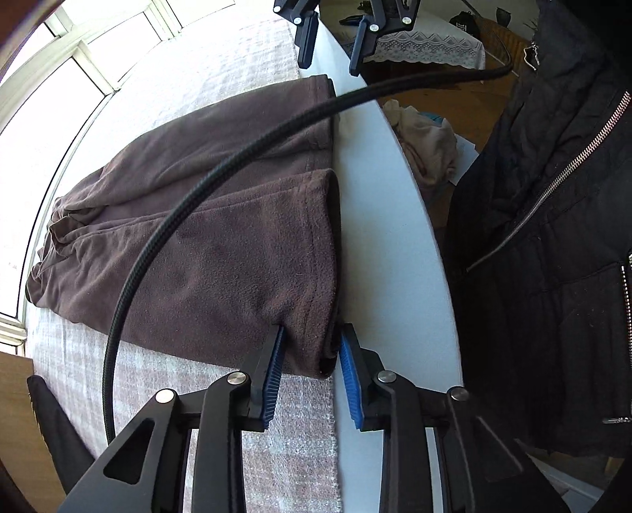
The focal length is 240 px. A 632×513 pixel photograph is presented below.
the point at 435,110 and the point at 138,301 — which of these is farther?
the point at 435,110

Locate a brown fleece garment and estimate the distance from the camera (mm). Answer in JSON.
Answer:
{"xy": [205, 237], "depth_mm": 144}

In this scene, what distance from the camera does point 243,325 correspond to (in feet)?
0.411

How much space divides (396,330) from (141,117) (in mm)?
473

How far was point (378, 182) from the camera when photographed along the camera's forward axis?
0.477 feet

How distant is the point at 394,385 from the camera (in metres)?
0.073

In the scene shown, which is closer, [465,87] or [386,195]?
[386,195]

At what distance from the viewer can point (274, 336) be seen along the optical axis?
10.8 centimetres

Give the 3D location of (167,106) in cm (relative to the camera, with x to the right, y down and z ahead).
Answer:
(-22.1, -24.3, 26.1)

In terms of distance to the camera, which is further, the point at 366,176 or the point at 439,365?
the point at 366,176

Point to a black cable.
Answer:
(166, 237)

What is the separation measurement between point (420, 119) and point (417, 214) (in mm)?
543

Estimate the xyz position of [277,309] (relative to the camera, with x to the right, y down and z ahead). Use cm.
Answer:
(-1.8, 2.3, 12.0)

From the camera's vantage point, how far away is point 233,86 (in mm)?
230

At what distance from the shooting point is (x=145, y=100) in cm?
31.3

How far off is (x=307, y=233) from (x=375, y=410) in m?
0.089

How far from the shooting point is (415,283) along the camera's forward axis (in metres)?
0.123

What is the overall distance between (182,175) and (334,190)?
145 mm

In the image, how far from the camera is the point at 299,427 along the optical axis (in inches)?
4.55
